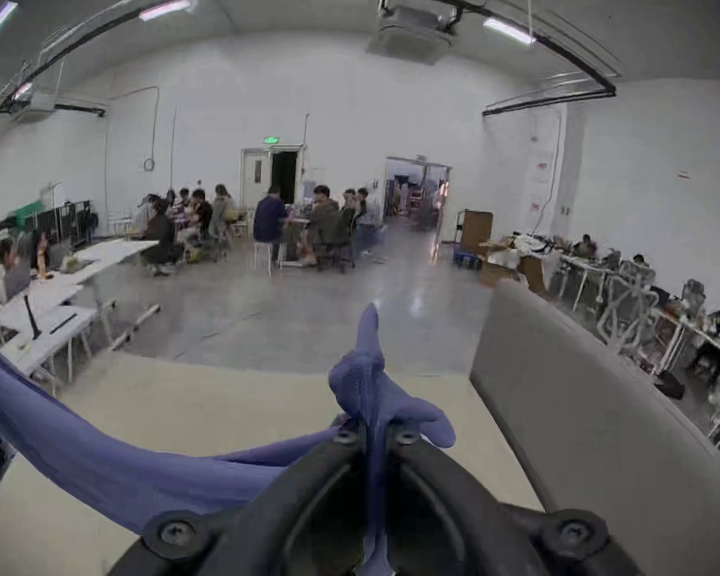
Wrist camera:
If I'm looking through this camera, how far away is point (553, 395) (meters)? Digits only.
0.66
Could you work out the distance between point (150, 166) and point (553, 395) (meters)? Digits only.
8.53
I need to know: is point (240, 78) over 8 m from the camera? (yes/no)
no
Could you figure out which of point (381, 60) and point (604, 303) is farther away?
point (381, 60)
